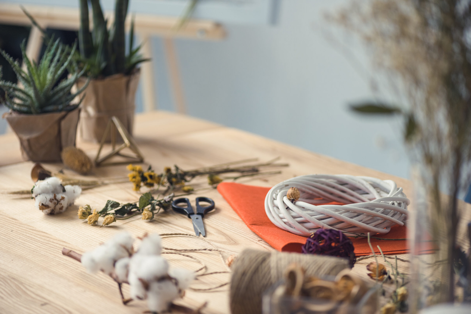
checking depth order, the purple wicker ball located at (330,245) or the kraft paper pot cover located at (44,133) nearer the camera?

purple wicker ball

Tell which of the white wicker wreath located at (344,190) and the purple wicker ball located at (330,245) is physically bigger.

white wicker wreath

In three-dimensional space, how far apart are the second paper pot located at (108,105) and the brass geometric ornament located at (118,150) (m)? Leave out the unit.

0.17

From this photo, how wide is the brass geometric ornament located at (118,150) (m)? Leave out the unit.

0.10

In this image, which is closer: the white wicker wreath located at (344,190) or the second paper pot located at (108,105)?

white wicker wreath

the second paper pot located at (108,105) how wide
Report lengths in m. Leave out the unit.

0.16

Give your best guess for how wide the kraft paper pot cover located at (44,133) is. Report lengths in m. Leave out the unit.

0.12

